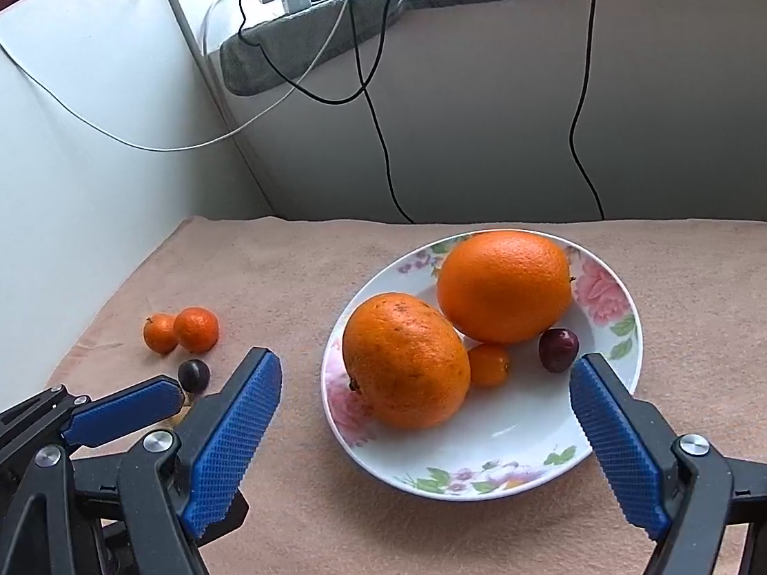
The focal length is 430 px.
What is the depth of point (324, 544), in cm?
17.6
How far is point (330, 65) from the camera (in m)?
0.449
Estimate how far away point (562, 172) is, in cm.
43.2
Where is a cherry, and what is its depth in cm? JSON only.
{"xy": [557, 349], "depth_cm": 21.3}
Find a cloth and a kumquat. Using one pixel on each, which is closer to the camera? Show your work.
Cloth: pixel (764, 359), depth ≈ 17.8 cm
Kumquat: pixel (488, 364), depth ≈ 21.8 cm
Depths: 17.8 < 21.8
Closer: cloth
